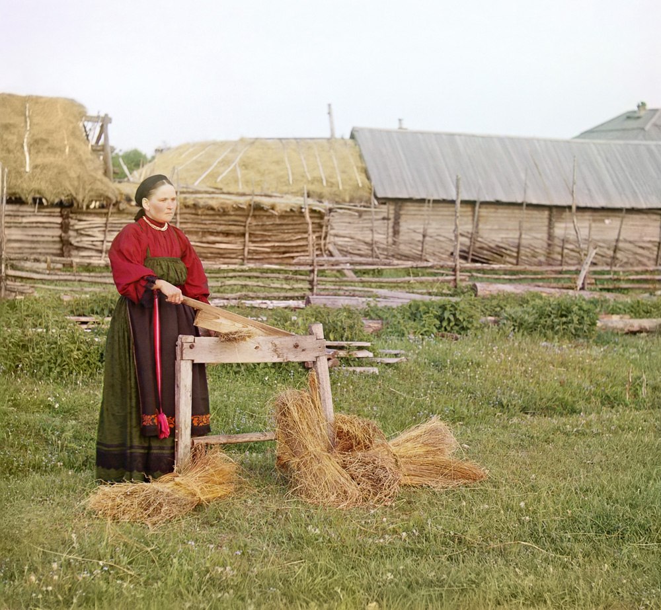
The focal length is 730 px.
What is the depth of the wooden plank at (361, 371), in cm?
689.8
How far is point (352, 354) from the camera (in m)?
7.14
